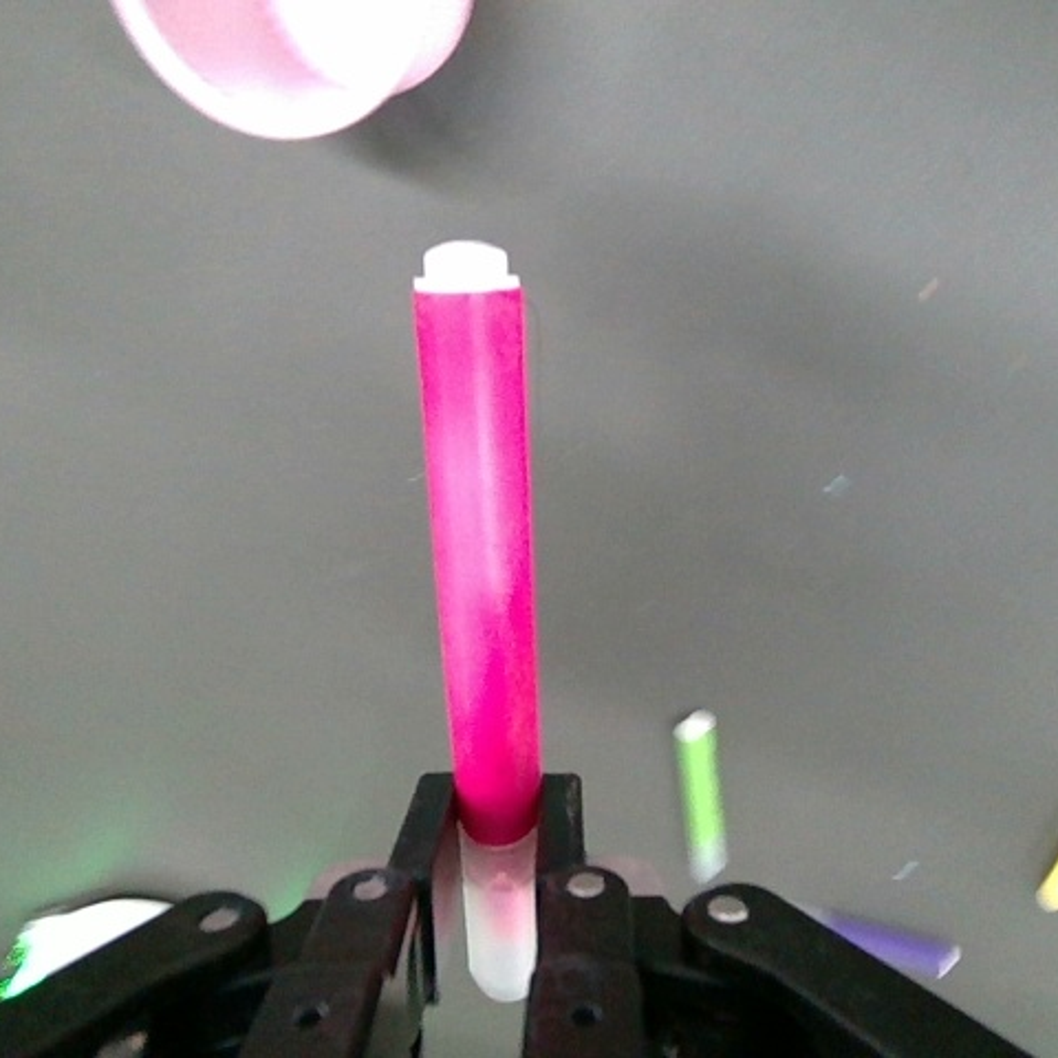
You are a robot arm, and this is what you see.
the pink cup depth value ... 322 millimetres
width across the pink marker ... 14 millimetres
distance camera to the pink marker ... 127 millimetres
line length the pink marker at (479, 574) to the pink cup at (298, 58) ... 284 millimetres
